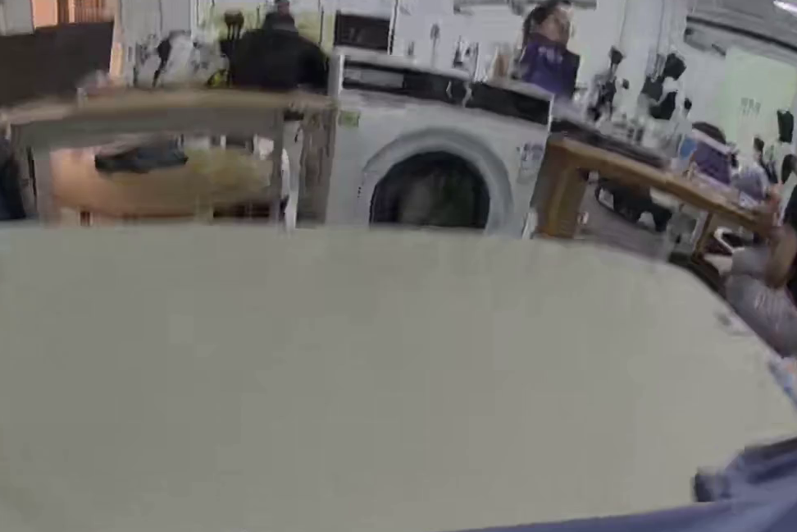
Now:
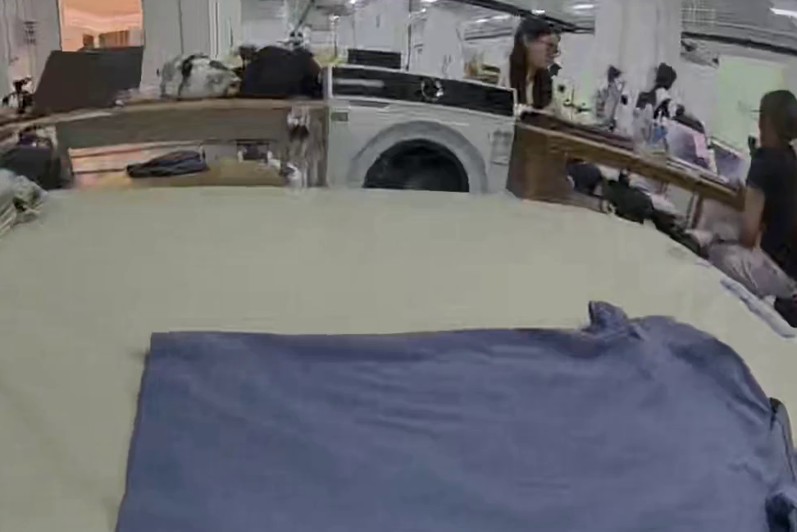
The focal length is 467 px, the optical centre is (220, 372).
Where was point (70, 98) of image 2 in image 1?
[25, 85]
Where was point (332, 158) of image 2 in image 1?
[337, 168]
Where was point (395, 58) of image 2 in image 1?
[384, 25]
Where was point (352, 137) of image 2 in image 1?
[362, 143]
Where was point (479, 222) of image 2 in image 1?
[528, 301]
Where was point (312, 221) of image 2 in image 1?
[332, 313]
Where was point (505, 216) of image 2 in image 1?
[552, 282]
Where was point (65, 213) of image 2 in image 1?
[6, 282]
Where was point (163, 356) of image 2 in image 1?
out of view
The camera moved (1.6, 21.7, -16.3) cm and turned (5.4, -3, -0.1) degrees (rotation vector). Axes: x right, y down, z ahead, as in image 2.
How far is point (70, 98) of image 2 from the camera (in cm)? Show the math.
Match in image 1: (25, 85)
Lens distortion: too large to triangulate
Estimated depth: about 122.3 cm
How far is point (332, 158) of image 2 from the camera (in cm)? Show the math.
Match in image 1: (337, 168)
Lens distortion: too large to triangulate
Estimated depth: about 123.8 cm
